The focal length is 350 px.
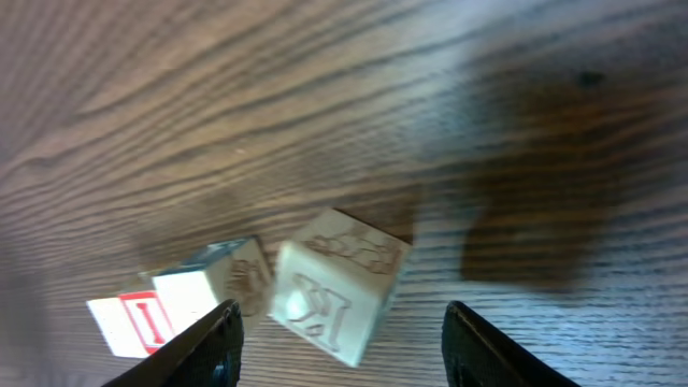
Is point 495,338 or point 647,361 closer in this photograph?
point 495,338

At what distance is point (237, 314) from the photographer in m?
0.092

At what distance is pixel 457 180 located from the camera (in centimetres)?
9.8

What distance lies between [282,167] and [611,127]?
95mm

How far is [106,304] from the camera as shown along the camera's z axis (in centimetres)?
15.3

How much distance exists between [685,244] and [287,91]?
11.2cm

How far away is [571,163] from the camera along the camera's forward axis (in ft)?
0.279

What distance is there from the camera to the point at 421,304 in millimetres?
116

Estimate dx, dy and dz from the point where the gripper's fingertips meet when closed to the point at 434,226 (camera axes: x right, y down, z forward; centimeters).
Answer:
(2.9, -2.4, 1.1)

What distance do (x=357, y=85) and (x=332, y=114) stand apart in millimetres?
12

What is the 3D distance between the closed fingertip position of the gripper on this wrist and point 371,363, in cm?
5.2

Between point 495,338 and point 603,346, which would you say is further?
point 603,346

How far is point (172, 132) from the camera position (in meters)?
0.144

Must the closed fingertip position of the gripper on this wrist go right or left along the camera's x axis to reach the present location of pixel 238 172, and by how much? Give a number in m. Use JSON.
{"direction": "left", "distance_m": 0.039}

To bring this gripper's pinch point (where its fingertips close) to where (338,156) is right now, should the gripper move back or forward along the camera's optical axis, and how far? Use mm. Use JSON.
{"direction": "forward", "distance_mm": 18}

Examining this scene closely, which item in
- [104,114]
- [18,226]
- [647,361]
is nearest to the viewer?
[647,361]

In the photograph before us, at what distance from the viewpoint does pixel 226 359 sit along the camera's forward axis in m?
0.083

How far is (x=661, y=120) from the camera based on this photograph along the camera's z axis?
0.075 metres

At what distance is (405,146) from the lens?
102 millimetres

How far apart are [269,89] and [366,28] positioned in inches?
1.52

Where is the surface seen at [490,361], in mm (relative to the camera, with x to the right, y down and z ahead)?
(29, 33, 67)

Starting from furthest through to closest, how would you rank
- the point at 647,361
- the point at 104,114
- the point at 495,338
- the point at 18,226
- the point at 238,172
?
1. the point at 18,226
2. the point at 104,114
3. the point at 238,172
4. the point at 647,361
5. the point at 495,338

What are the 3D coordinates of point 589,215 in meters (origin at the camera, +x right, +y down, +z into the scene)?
(0.062, 0.006, 0.087)

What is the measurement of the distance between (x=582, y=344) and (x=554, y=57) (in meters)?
0.078

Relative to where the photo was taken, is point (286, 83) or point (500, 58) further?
point (286, 83)

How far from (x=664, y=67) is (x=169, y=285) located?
153mm

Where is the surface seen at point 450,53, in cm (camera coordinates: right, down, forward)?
(2.8, -3.6, 8.9)
